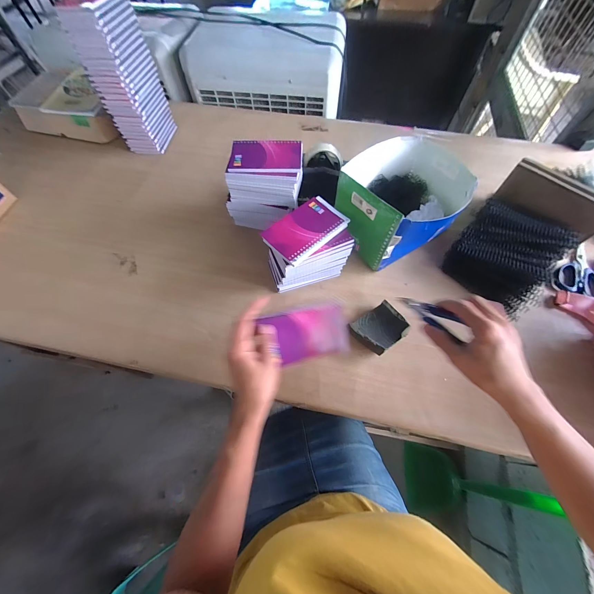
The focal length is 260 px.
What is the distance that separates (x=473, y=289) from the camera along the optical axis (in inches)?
20.22

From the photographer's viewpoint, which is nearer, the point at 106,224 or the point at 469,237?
the point at 469,237

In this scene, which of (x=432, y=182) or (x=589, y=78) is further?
(x=589, y=78)

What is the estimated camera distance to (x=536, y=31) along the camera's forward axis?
121.8 cm

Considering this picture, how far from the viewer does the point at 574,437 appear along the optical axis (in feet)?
0.91

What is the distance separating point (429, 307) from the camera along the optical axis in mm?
356

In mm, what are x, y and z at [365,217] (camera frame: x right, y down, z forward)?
(129, -148, 490)

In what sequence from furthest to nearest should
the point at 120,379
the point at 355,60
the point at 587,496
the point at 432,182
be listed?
the point at 355,60, the point at 120,379, the point at 432,182, the point at 587,496

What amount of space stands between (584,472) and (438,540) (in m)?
0.18

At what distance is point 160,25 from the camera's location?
0.91m

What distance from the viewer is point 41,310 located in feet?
1.73

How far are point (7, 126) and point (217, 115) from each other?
694 millimetres

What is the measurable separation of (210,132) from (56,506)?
5.572 ft

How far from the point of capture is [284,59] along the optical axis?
2.591ft

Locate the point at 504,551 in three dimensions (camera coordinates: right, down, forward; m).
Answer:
(0.666, 0.818, 0.825)

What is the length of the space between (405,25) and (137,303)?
2468 mm

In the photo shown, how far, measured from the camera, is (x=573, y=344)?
47.0 centimetres

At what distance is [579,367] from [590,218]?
0.30 meters

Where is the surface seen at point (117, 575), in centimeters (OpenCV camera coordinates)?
(-73.8, 115.0, 107.4)

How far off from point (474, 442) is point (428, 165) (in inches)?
21.67

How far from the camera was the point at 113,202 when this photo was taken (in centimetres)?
68.0

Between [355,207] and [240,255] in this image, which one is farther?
[240,255]

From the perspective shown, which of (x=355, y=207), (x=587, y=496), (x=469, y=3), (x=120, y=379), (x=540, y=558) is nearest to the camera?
(x=587, y=496)
